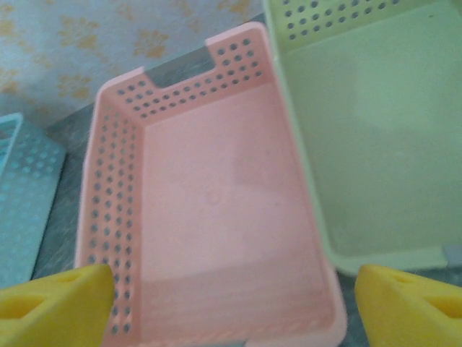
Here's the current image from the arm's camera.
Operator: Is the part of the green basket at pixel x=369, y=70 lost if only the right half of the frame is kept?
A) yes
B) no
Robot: B
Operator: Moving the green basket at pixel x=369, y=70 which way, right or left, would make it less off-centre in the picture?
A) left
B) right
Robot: A
